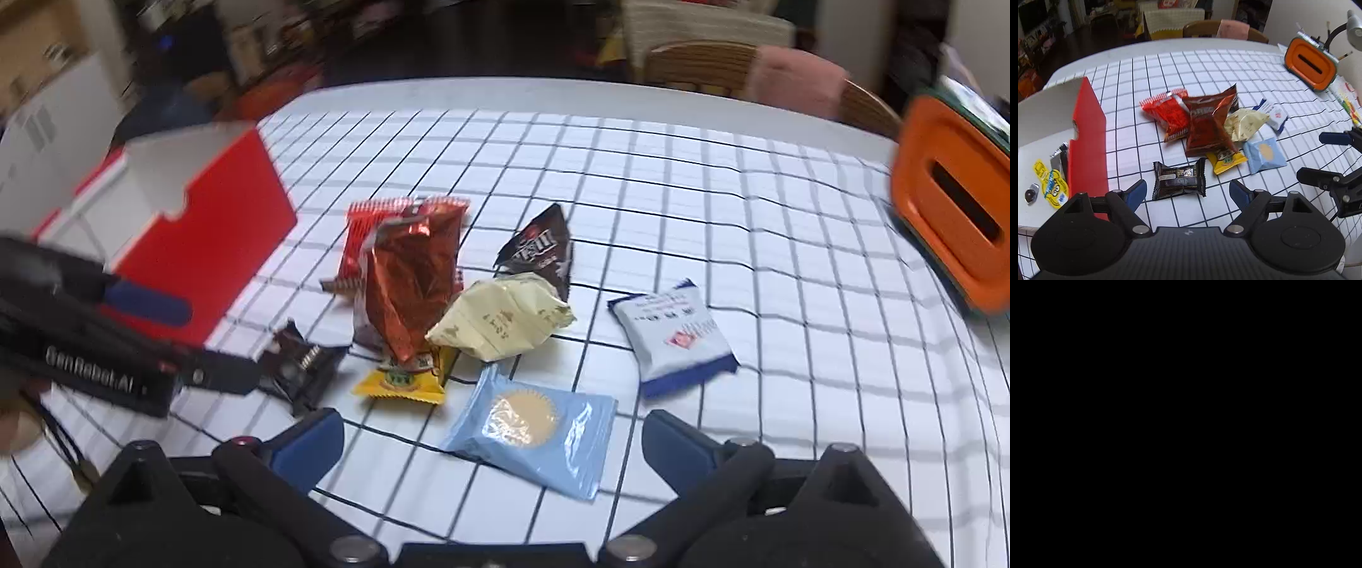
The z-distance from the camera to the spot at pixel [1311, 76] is 15.4 inches.
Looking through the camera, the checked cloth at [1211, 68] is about 15.7 inches away.
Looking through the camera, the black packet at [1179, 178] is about 8.3 inches away.
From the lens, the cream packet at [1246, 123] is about 9.6 inches away.
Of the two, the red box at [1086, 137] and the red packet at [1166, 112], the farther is the red packet.
